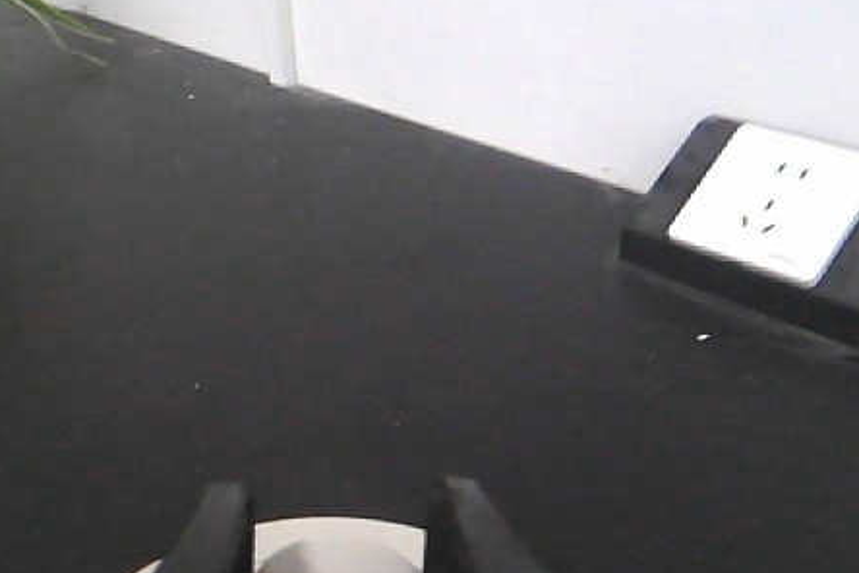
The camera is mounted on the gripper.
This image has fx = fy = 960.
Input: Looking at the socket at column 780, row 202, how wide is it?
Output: It measures about 3.3 in.
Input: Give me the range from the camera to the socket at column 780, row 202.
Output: Roughly 21.4 in.
